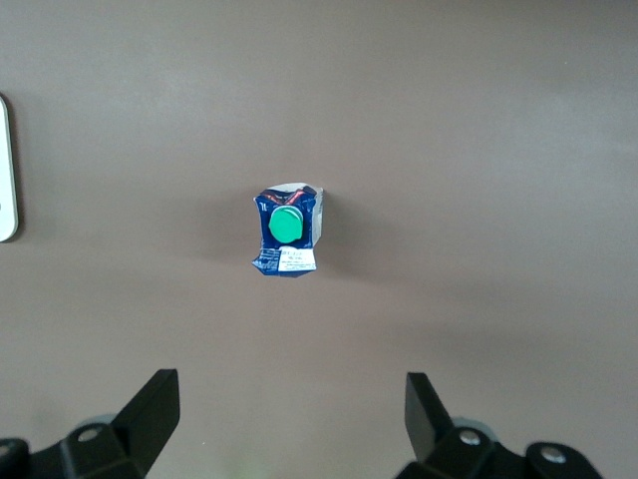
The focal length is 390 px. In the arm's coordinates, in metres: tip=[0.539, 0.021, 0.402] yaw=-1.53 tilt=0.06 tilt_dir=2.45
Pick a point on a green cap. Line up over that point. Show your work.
Green cap: at (286, 219)
Spot straight below the gripper: (321, 239)
Offset right in the picture: about -0.026 m
Offset up in the picture: about 0.049 m
Picture right, in the arm's axes = (cos(yaw), sin(yaw)) = (cos(-1.53), sin(-1.53)) = (0.041, -0.999)
Picture up, in the arm's axes = (-sin(yaw), cos(yaw)) = (0.999, 0.041)
Move = offset right * picture right + offset up * picture up = -0.026 * (0.041, -0.999) + 0.049 * (0.999, 0.041) = (0.048, 0.028) m
New position = tip + move = (0.539, 0.021) + (0.048, 0.028) = (0.587, 0.049) m
Distance to move = sqrt(0.048^2 + 0.028^2) = 0.056 m
Already lined up (within 0.02 m)? 0.056 >= 0.02, so no
